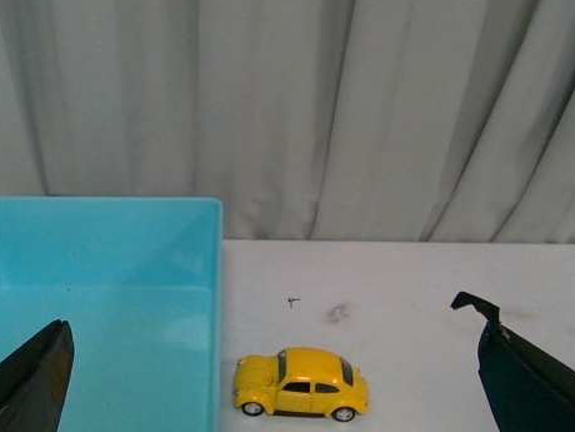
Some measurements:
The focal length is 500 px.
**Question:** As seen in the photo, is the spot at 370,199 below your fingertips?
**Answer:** No.

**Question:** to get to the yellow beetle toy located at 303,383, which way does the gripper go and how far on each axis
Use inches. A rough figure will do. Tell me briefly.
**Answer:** I'd say 2 in right, 9 in down and 7 in forward.

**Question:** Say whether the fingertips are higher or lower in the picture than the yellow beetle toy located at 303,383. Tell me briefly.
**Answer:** The fingertips are higher in the picture.

